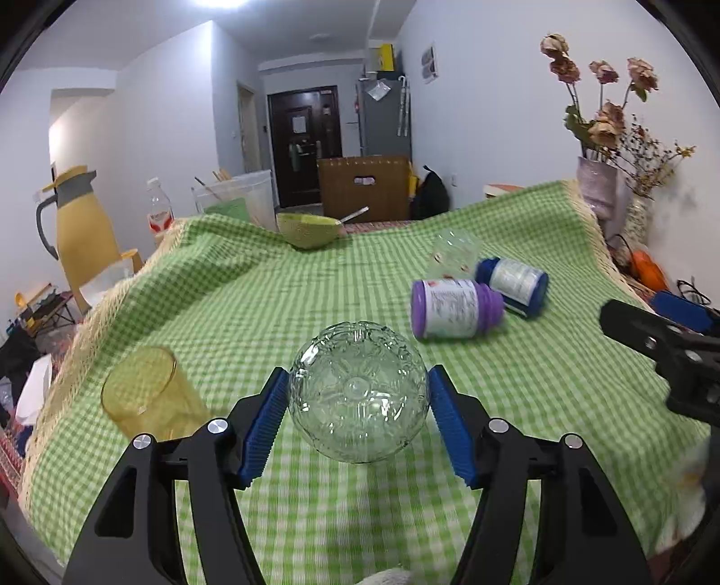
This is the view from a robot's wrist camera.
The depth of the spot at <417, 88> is 204.9 centimetres.
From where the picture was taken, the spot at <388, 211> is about 113.1 centimetres away.
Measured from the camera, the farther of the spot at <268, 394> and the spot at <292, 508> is the spot at <292, 508>.
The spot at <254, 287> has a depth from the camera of 43.1 centimetres.
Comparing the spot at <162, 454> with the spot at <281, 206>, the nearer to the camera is the spot at <162, 454>.
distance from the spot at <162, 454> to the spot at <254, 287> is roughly 39.2 centimetres
